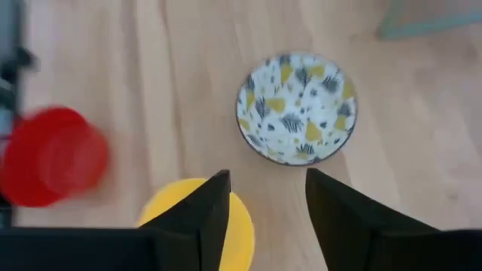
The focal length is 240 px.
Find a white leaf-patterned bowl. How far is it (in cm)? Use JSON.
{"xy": [297, 102], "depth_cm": 29.0}
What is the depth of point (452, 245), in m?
0.039
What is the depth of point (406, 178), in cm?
27.0
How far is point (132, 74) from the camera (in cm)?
33.7
